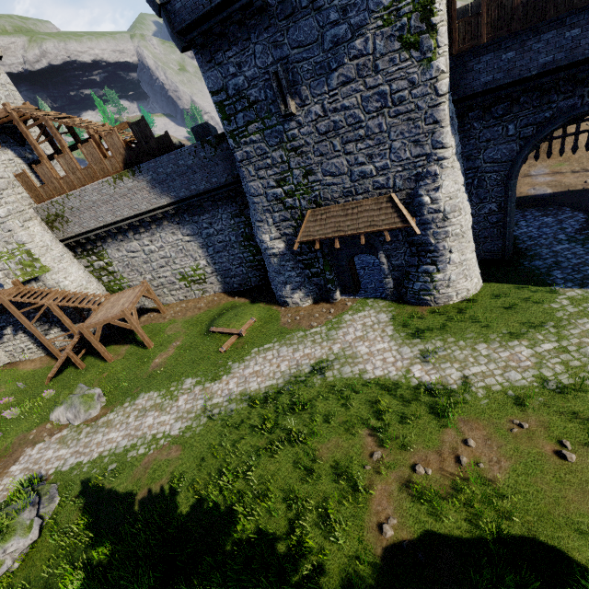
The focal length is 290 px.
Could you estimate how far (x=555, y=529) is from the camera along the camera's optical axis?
7.14 meters

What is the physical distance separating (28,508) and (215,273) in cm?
1526

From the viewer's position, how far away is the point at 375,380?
40.5 ft

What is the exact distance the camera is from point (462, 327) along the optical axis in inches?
520

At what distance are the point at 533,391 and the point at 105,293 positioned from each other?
26572 mm

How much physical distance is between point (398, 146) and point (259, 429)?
513 inches

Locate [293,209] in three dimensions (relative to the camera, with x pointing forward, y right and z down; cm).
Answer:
(1570, -7, -454)

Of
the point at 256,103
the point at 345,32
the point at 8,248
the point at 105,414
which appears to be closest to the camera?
the point at 345,32

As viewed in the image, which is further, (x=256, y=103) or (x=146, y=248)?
(x=146, y=248)

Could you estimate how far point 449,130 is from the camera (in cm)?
1141

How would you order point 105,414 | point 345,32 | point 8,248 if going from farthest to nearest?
point 8,248, point 105,414, point 345,32

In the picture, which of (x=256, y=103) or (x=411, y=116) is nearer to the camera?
(x=411, y=116)

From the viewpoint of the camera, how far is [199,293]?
23.5 meters

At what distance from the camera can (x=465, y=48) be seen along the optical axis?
1158 cm

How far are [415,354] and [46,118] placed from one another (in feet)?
83.2

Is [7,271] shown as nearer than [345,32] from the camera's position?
No

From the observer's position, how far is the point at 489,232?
51.9ft

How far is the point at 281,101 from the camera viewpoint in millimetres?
12656

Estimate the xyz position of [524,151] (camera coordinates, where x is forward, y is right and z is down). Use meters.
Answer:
(13.15, 10.25, -6.39)

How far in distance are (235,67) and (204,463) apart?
16.5 meters

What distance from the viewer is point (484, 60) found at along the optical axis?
11742 mm

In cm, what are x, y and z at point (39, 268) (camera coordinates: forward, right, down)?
(2028, -1759, -181)

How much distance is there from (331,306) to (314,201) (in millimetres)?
6243
